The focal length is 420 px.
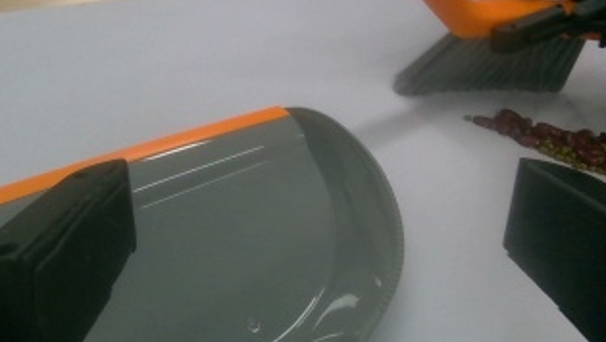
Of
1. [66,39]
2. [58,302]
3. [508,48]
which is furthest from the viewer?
[66,39]

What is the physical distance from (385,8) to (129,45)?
0.808 feet

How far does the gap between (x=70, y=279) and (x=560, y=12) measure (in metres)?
0.287

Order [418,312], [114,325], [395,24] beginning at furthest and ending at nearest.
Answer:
[395,24] → [418,312] → [114,325]

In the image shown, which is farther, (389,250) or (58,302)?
(389,250)

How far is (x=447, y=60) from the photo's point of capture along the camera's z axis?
30.1 cm

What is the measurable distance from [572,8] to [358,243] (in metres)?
0.194

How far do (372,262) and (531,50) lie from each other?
0.216 m

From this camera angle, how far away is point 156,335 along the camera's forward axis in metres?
0.160

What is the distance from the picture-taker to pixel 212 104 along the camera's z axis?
0.863ft

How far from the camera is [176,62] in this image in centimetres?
29.0

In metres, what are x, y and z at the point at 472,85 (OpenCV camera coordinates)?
(0.127, -0.065, 0.320)

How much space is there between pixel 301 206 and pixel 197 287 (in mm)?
66

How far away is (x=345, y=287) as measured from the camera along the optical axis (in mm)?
190

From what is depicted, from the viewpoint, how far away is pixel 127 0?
13.36 inches

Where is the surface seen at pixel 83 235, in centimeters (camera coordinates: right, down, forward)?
(-3.6, 1.1, 6.6)

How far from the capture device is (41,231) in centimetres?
6.0

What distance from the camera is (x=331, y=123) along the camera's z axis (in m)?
0.235

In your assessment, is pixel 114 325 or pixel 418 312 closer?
pixel 114 325

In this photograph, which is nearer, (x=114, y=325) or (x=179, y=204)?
(x=114, y=325)

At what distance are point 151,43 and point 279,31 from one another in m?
0.105

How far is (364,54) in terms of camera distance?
0.338 metres

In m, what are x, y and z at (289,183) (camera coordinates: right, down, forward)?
(-0.008, 0.007, 0.224)
